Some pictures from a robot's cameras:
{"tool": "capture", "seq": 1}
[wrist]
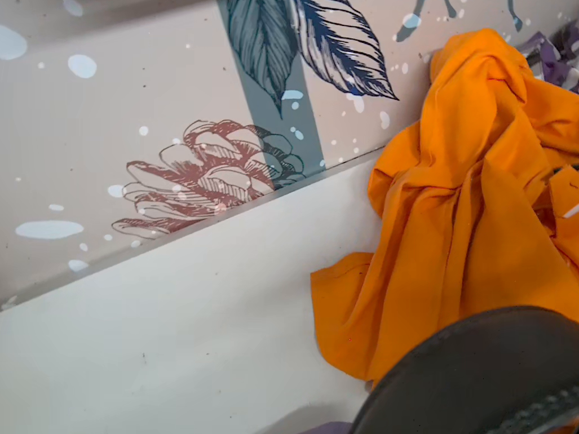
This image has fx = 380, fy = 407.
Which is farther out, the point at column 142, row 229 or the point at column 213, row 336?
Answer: the point at column 142, row 229
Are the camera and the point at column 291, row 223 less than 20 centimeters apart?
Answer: no
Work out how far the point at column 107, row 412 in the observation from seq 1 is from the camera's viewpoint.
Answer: 39.4 centimeters
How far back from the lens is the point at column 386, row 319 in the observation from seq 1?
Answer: 35.5 centimeters
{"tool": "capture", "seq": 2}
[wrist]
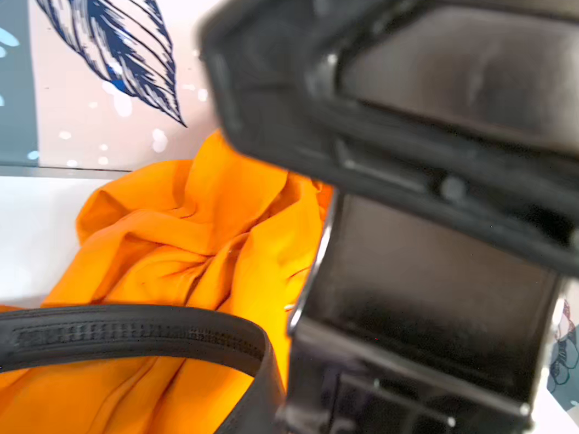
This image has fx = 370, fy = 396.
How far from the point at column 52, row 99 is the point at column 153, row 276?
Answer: 23.1 centimeters
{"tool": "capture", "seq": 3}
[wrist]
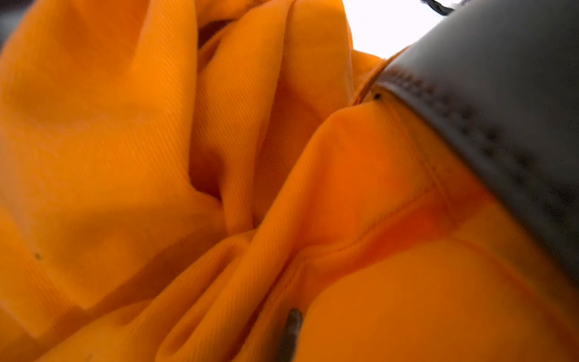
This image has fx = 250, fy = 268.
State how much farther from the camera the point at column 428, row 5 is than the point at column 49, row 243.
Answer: 22.4 centimeters
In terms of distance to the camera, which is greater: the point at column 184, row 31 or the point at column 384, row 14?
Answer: the point at column 384, row 14
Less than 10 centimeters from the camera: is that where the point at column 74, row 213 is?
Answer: yes
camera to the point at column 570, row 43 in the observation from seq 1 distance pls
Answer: 56.3 centimeters
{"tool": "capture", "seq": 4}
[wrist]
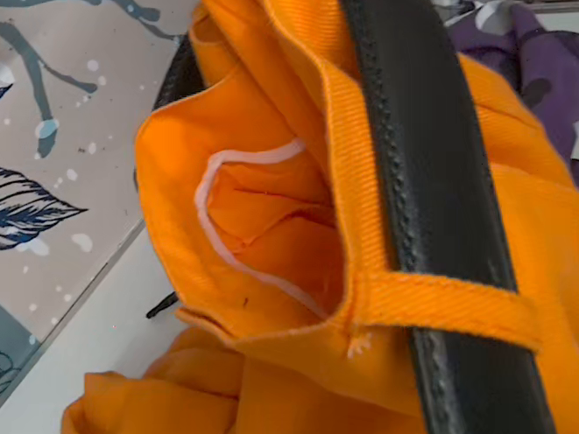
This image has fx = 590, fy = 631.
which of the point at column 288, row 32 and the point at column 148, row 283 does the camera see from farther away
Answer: the point at column 148, row 283
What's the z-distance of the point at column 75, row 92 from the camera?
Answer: 62.5 centimeters
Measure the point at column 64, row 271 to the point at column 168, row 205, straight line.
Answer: 47.9 centimeters
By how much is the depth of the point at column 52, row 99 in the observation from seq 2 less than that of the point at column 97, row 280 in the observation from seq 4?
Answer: 21.3 centimeters
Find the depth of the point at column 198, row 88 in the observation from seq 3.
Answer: 9.5 centimeters
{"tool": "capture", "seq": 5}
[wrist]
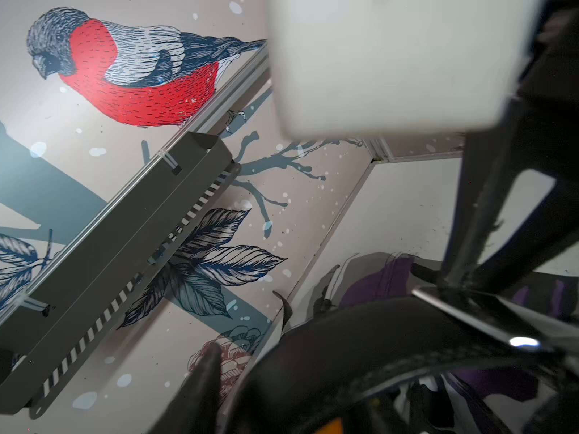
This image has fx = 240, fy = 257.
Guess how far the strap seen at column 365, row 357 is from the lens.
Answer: 6.6 centimeters
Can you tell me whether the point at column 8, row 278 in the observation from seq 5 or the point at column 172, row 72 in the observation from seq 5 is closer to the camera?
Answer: the point at column 8, row 278 in the observation from seq 5
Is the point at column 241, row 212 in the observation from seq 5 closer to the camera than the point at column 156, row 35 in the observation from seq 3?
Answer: no
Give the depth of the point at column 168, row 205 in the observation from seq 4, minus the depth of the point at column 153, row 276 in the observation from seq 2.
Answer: -10.3 centimeters
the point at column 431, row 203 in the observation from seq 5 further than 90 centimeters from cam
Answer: no
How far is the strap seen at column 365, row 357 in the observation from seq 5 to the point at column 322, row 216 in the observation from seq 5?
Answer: 64.5 centimeters
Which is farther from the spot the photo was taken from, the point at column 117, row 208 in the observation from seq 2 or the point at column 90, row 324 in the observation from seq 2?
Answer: the point at column 117, row 208 in the observation from seq 2
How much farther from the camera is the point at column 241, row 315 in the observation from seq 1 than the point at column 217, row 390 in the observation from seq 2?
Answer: 16.8 centimeters
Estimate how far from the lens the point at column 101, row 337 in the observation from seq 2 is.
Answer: 27.6 centimeters
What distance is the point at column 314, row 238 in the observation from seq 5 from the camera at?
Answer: 69.8 centimeters
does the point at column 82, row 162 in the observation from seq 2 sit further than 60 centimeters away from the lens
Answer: no
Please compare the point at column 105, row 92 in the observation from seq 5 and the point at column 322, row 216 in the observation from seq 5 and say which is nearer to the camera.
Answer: the point at column 105, row 92 in the observation from seq 5
